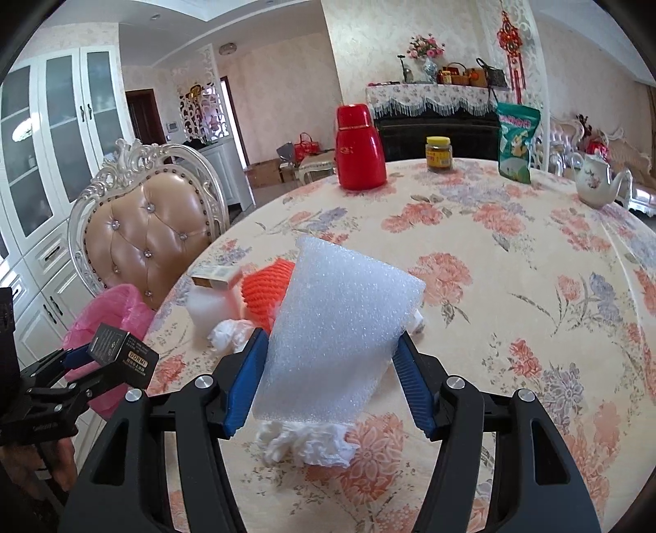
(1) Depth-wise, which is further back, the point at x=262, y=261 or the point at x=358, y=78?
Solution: point at x=358, y=78
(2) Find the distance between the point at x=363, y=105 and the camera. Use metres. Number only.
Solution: 0.56
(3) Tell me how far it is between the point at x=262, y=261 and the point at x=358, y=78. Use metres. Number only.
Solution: 2.61
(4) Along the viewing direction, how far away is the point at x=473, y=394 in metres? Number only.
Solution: 0.06
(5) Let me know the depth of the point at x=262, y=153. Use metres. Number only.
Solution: 3.84
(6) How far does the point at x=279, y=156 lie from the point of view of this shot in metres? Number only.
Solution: 3.74
